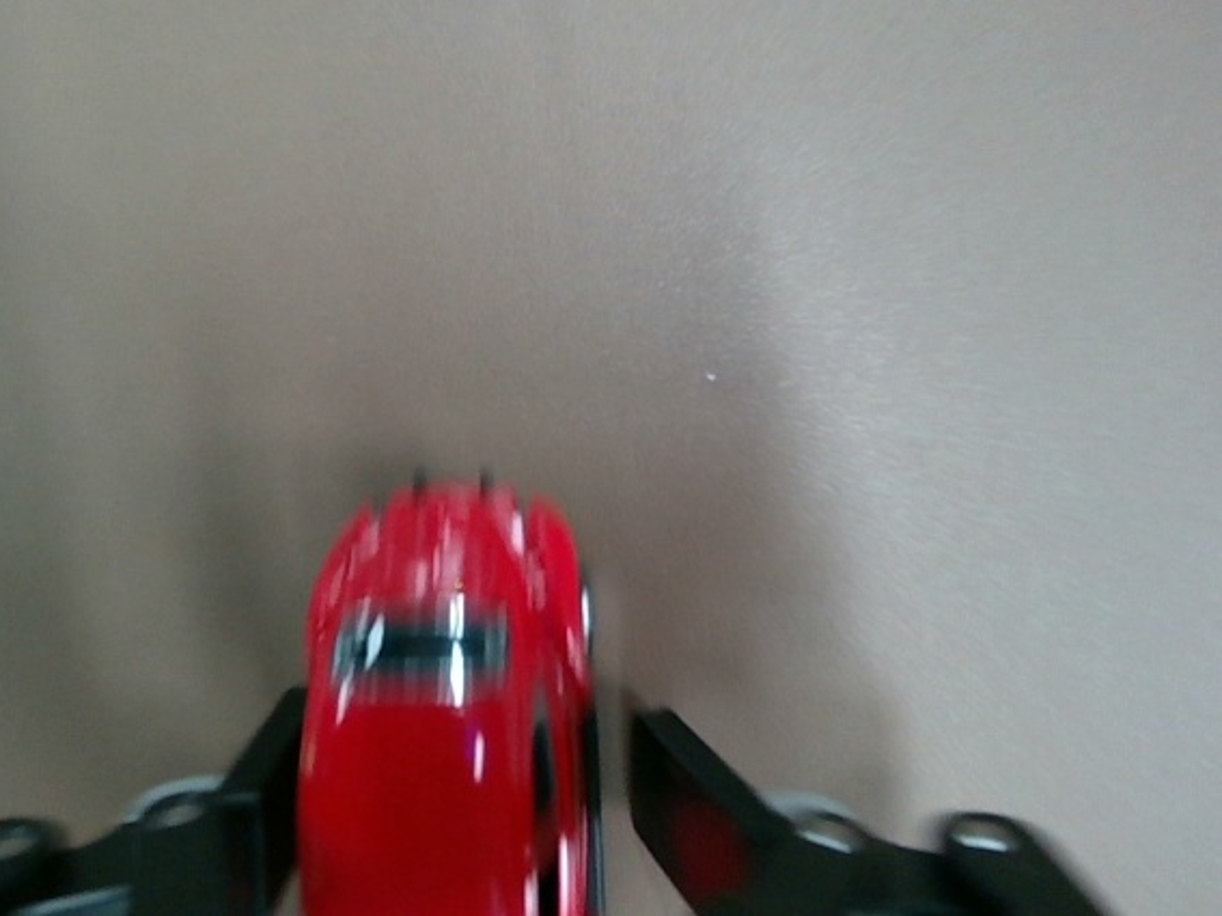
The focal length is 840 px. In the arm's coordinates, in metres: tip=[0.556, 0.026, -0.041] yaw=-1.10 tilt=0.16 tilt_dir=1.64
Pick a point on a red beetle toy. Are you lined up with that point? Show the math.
Red beetle toy: at (449, 770)
Going straight down, the gripper lands at: (486, 723)
Offset right in the image ≈ 0.008 m (as if seen from straight overhead; perspective puts the point's pixel left of the landing spot)
Offset up in the image ≈ 0.017 m (as if seen from straight overhead; perspective puts the point's pixel below the landing spot)
Image right, in the arm's axes = (cos(yaw), sin(yaw)) = (cos(-1.10), sin(-1.10)) = (0.454, -0.891)
Image up, in the arm's axes = (-sin(yaw), cos(yaw)) = (0.891, 0.454)
Move = offset right · image right + offset up · image up = 0.008 · (0.454, -0.891) + 0.017 · (0.891, 0.454) = (0.019, 0.001) m
New position = tip + move = (0.556, 0.026) + (0.019, 0.001) = (0.575, 0.027) m
Distance to move = √(0.019² + 0.001²) = 0.019 m
Lined up (within 0.02 m)? 0.019 < 0.02, so yes
